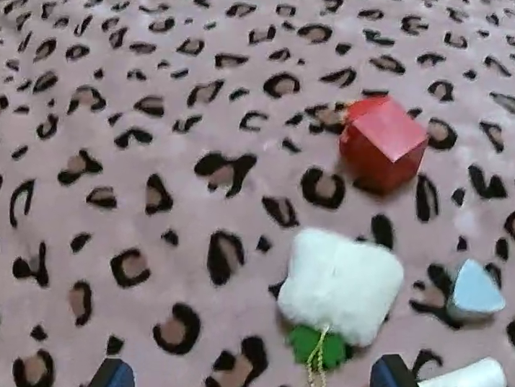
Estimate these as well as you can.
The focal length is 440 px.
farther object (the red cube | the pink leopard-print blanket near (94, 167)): The pink leopard-print blanket.
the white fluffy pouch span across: 0.068 m.
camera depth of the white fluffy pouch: 0.262 m.
